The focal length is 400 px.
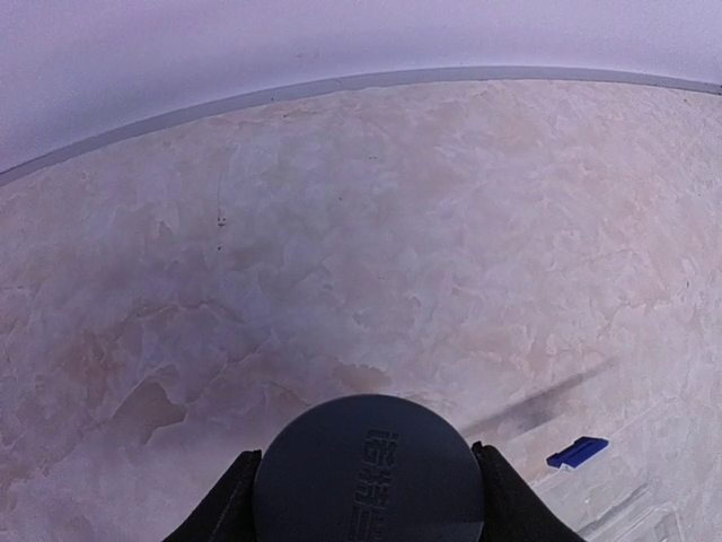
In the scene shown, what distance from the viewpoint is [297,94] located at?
27.2 centimetres

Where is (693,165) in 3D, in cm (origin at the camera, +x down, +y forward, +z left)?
(-10.5, 29.0, -32.8)

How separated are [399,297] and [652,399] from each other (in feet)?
0.575

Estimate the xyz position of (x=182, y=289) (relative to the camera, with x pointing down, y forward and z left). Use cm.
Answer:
(1.0, 20.4, 9.9)

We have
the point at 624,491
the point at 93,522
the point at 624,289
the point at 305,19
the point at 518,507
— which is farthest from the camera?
the point at 305,19

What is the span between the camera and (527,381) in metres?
0.197

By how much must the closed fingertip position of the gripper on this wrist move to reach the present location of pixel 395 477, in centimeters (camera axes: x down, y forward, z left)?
(-0.8, -1.9, -0.6)

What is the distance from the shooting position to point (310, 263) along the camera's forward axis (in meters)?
0.216

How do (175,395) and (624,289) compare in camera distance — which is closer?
(175,395)

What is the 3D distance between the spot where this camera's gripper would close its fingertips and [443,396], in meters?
0.105

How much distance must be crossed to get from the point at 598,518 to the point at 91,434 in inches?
11.00

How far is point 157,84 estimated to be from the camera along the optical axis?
25.5cm

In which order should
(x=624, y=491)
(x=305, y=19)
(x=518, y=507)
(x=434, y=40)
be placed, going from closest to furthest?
(x=518, y=507) → (x=624, y=491) → (x=305, y=19) → (x=434, y=40)

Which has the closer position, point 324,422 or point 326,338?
point 324,422

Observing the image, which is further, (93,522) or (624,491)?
(624,491)

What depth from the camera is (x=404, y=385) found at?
192mm

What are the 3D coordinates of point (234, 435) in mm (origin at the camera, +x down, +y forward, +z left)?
(79, 175, 62)

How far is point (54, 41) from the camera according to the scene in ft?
0.603

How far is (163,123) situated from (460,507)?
300 millimetres

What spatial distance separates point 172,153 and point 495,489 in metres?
0.264

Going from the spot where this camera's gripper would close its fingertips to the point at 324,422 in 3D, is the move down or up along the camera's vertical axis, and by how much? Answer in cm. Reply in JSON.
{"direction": "up", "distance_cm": 1.9}

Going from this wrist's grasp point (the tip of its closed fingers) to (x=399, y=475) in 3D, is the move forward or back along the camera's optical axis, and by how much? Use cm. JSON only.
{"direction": "back", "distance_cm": 1.9}

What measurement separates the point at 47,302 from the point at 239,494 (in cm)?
20.7

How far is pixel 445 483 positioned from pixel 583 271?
20.1 centimetres

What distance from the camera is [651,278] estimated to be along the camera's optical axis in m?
0.230

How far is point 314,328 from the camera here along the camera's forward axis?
0.201m

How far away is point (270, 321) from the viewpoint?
0.201 m
